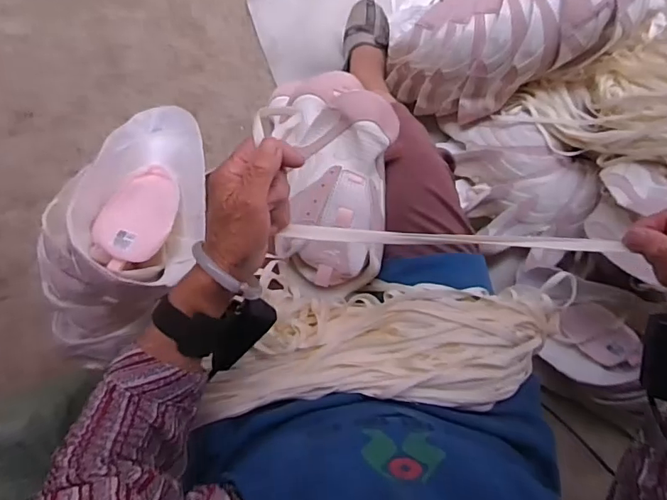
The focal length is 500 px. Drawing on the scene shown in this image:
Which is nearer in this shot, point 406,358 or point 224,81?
point 406,358

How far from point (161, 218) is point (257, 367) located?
8.91 inches

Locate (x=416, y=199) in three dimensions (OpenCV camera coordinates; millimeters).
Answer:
(96, -58, 579)

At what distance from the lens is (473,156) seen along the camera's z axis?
882 mm

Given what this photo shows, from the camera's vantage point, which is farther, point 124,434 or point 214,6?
point 214,6

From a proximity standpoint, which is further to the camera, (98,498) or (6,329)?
(6,329)

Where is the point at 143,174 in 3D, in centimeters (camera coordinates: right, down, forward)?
(-23.7, -9.4, 62.7)

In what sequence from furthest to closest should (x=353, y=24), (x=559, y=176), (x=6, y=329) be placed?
(x=6, y=329) > (x=353, y=24) > (x=559, y=176)

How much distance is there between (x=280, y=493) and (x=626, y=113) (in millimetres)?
720

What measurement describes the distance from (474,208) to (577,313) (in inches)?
9.47

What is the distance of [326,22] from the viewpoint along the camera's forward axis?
3.353ft

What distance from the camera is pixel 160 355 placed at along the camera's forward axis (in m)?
0.394

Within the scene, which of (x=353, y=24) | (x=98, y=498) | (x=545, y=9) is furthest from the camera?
(x=353, y=24)

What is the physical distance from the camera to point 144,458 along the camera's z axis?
41.0cm

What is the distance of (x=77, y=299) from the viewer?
2.037 feet

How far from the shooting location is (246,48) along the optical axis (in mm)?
1037

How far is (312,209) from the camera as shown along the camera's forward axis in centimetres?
54.5

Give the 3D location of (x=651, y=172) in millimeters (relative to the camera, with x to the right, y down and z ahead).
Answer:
(449, -110, 712)

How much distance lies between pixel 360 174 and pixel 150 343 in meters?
0.280

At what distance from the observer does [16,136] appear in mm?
1042

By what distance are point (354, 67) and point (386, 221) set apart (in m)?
0.445

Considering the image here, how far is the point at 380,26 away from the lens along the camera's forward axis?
92.5cm

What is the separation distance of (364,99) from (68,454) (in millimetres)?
424
